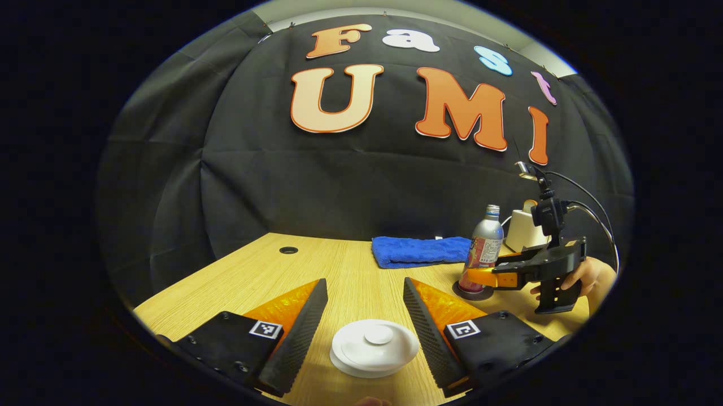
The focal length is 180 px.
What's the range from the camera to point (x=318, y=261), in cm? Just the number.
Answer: 44.3
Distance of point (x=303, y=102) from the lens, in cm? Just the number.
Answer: 50.3
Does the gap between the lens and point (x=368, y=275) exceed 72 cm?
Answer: No
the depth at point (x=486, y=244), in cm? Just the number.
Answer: 25.6
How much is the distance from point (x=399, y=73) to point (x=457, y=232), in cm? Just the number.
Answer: 67.7
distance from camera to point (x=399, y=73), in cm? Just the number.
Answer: 44.3
